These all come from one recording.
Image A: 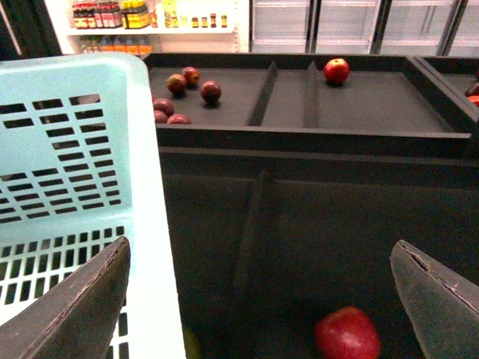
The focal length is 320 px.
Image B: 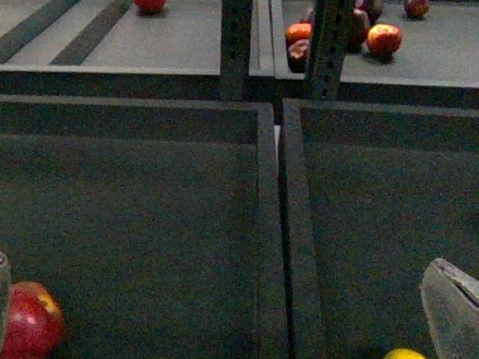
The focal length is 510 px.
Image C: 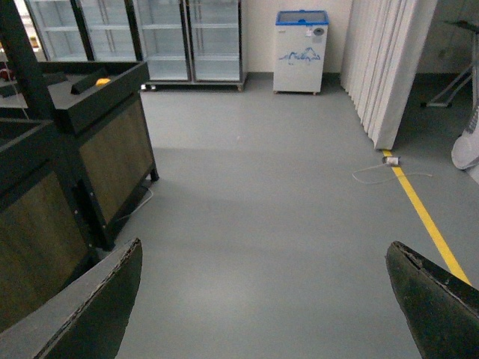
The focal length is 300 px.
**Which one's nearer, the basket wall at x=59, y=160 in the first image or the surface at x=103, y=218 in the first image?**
The basket wall at x=59, y=160 in the first image is the nearer one.

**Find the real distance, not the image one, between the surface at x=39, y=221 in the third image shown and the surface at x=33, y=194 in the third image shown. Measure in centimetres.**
They're about 8.9 centimeters apart.

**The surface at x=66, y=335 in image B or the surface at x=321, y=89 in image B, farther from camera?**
The surface at x=321, y=89 in image B, I'd say.

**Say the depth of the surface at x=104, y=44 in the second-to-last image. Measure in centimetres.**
Approximately 125.8 centimeters.

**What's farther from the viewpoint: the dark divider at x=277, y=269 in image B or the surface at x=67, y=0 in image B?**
The surface at x=67, y=0 in image B is the farther one.

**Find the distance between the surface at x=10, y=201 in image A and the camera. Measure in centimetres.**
32.4 centimeters or so.

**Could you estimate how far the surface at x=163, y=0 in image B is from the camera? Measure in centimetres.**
About 145.9 centimeters.

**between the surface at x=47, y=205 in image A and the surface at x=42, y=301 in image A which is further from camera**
The surface at x=47, y=205 in image A is deeper.

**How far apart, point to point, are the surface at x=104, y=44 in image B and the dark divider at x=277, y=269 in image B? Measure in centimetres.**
The distance is about 90.4 centimeters.

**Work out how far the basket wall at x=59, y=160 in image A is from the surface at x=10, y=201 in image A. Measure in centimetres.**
roughly 7.6 centimeters

